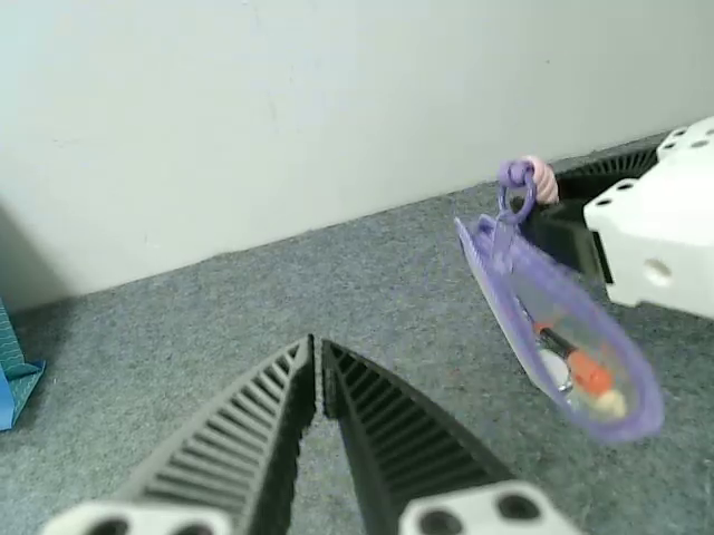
Operator: the depth at pixel (267, 202)?
A. 22.1 in
B. 47.6 in
Robot: A
Operator: Work out which of pixel (398, 95) and pixel (47, 497) is closer to the camera.
A. pixel (47, 497)
B. pixel (398, 95)
Robot: A
Operator: Does pixel (128, 161) lie beyond 14 in of the camera?
A. Yes
B. No
Robot: A
Operator: So which is further, pixel (505, 397) or pixel (208, 280)?
A. pixel (208, 280)
B. pixel (505, 397)
Robot: A
Operator: What's the depth of pixel (165, 216) in this frame?
A. 10.0 in
B. 21.5 in
Robot: B
Operator: how far apart pixel (128, 161) and pixel (267, 202)
A. 2.6 in
B. 3.9 in
C. 5.6 in
D. 1.8 in
Robot: C
Operator: Estimate the real-world distance between pixel (208, 280) and pixel (165, 216).
A. 1.2 in
B. 2.0 in
C. 0.7 in
D. 3.3 in
Robot: D
